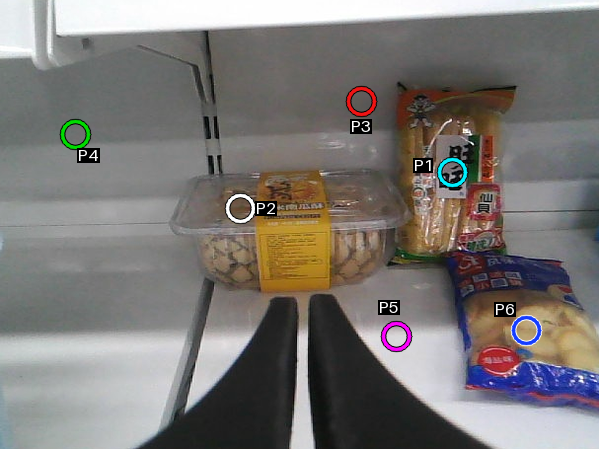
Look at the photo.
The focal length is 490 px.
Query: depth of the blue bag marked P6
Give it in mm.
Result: 399
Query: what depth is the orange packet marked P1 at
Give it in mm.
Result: 544
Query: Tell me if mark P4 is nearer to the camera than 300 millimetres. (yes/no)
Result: no
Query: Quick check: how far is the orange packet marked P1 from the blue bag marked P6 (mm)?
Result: 204
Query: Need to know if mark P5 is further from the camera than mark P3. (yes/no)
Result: no
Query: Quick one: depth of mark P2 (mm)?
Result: 505
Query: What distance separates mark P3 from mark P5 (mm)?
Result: 278
